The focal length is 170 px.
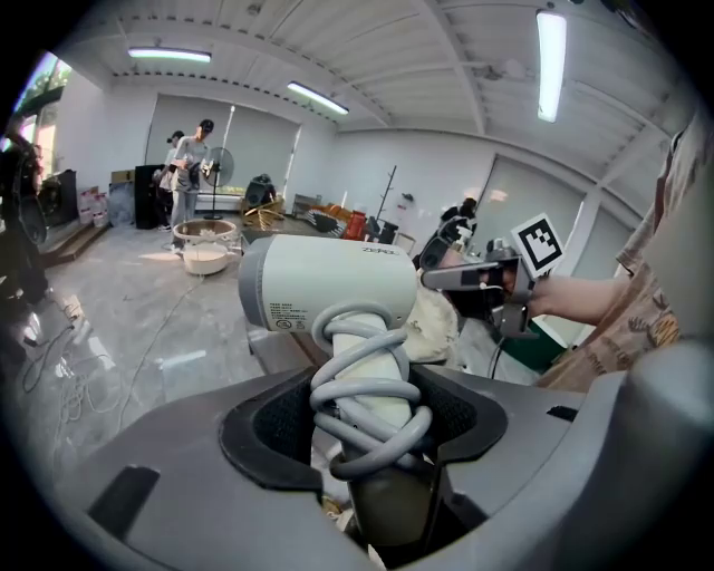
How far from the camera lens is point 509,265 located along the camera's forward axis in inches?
6.68

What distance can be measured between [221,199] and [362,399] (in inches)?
181.14

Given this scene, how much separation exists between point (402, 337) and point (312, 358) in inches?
11.08

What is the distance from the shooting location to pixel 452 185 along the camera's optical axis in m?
2.516

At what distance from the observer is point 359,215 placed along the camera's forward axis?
2.291 ft

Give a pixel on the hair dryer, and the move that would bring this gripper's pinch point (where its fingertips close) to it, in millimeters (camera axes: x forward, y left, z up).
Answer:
(334, 283), offset (-15, 24, 54)

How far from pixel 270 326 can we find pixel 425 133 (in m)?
4.089

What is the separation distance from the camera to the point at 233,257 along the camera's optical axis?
5.852ft

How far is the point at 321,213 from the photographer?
3984 mm

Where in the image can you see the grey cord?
[367,415]

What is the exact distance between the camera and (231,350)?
34.28 inches

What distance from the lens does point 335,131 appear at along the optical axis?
371.9 centimetres

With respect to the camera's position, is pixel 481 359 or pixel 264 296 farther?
pixel 481 359

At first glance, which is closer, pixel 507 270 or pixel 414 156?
pixel 507 270

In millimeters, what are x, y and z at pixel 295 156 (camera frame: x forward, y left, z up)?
(3609, 1774, 3340)

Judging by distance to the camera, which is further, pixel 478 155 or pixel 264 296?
pixel 478 155

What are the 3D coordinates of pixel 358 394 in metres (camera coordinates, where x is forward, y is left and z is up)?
(0.066, 0.002, -0.048)

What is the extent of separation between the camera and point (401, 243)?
3020 mm

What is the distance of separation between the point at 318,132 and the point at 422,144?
282.7 cm
